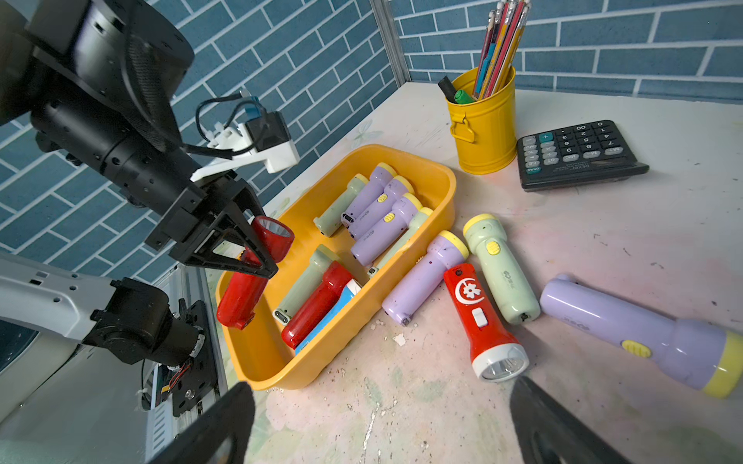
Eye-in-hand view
Input: What direction, left or right, puts the gripper in line with the small red flashlight at (499, 358)?
Output: Right
Input: Estimate how far the lilac flashlight at (447, 253) sits to the left or right of the gripper tips.
Output: 3.4 inches to the right
Input: How far does the gripped pale green flashlight at (514, 297) sit from the gripper fingertips?
Output: 8.5 inches
Input: How much reach is still needed along the approach axis to get level with the lilac flashlight at (447, 253)?
Output: 8.5 inches
